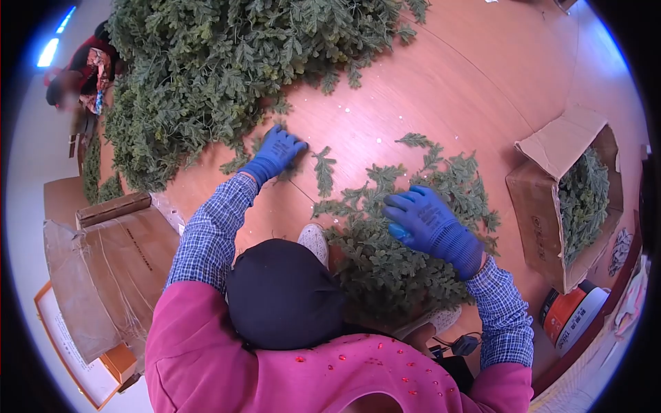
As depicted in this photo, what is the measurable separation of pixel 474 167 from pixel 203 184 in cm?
83.7

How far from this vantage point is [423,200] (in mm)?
311

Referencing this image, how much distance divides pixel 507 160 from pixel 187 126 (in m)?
0.893

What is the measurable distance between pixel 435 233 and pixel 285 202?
418mm

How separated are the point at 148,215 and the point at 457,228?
3.522 feet

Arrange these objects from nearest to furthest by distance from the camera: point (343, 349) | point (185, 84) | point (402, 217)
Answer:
point (343, 349), point (402, 217), point (185, 84)

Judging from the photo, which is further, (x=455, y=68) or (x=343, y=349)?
(x=455, y=68)

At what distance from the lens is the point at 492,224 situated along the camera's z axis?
1.442ft

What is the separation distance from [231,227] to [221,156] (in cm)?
38.5

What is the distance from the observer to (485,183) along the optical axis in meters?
0.448

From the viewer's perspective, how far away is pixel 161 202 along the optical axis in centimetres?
75.1

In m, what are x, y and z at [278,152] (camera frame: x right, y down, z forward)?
(-0.122, -0.123, 0.458)

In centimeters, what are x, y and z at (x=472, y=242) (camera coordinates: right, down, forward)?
(20.7, 5.2, 26.1)

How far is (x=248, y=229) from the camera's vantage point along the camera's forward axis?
0.638 m

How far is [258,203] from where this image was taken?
23.99 inches

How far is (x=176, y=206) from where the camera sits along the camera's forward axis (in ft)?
2.352

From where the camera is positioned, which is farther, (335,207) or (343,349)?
(335,207)

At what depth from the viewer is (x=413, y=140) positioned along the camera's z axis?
46.6cm

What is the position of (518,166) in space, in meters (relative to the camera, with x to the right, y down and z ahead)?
(0.506, -0.111, 0.404)

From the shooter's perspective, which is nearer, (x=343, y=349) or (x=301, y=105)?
(x=343, y=349)

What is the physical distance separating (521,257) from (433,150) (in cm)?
46.5

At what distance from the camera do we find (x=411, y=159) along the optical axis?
1.615 ft

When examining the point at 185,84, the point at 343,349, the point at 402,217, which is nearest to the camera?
the point at 343,349
